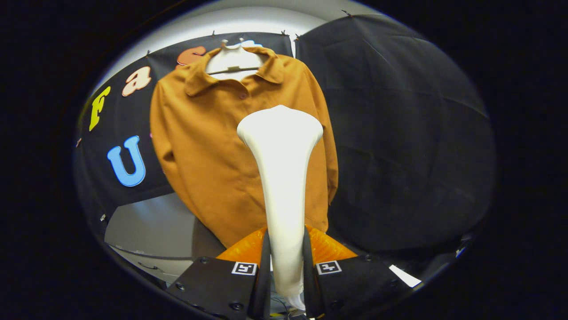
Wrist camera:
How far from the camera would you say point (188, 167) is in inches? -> About 9.6 in.
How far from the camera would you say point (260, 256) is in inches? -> About 3.3 in.
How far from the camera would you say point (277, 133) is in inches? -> About 4.8 in.
